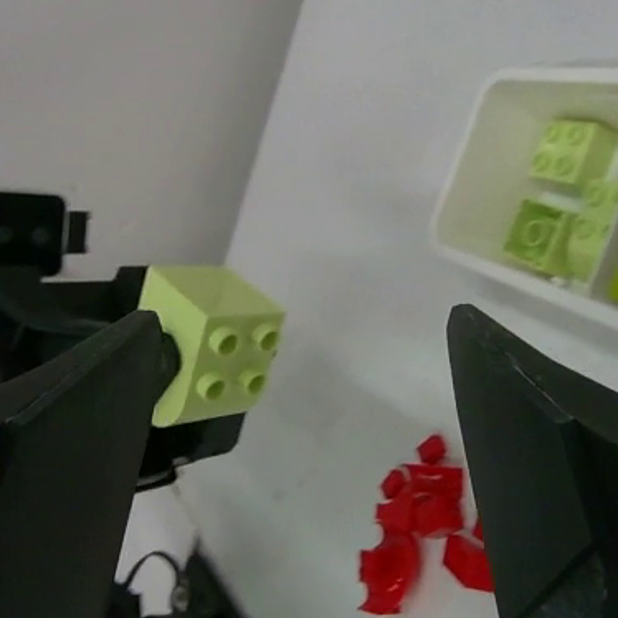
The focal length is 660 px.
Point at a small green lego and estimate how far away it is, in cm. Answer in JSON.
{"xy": [222, 323], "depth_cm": 19.3}
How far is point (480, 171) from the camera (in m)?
0.334
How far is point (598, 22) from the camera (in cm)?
35.8
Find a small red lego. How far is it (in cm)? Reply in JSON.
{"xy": [392, 562], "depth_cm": 35.9}
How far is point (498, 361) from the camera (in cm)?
10.8
